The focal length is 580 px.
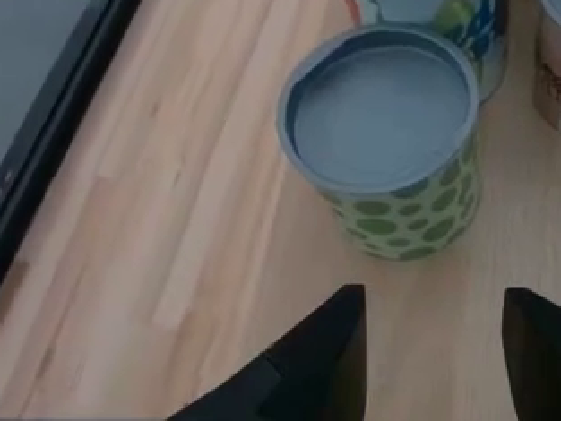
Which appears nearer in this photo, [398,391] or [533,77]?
[398,391]

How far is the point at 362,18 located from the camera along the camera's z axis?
197 mm

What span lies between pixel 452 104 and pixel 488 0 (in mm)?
40

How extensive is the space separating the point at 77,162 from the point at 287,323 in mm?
336

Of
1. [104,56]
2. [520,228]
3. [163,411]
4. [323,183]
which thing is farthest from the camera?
[104,56]

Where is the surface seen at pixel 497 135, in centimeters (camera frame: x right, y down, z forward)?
(8.7, -3.1, 22.3)

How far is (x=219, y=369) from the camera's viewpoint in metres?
0.383

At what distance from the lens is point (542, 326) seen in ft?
0.266

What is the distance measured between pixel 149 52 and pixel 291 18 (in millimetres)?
128

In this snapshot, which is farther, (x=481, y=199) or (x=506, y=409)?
(x=481, y=199)

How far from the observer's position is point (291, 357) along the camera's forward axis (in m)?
0.076

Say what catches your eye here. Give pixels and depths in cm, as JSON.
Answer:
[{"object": "green-dotted can", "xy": [386, 144], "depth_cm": 18.0}]

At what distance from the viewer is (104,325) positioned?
0.428 m

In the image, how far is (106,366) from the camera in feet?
1.355

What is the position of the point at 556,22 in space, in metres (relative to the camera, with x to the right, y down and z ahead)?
(0.088, -0.061, 0.173)

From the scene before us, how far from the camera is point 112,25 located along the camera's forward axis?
548mm

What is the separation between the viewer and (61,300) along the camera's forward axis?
0.449 metres

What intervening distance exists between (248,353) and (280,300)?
0.023 metres
